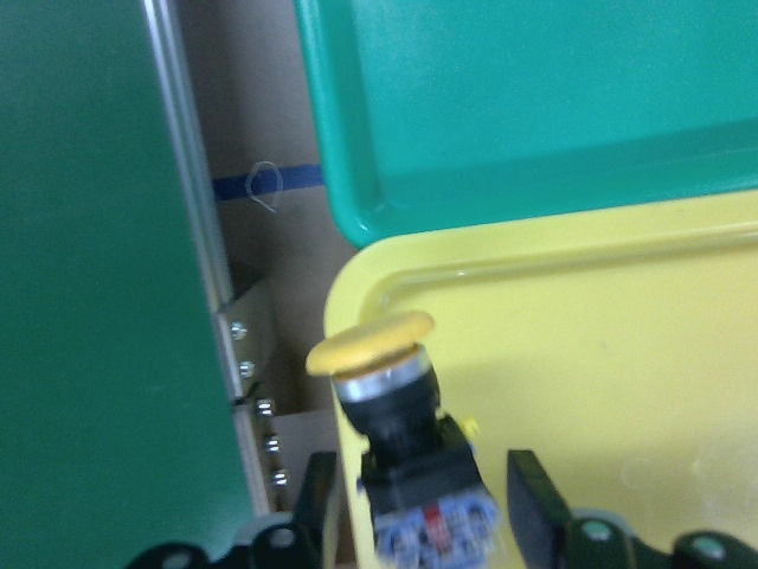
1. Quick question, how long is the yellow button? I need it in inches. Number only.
1.5
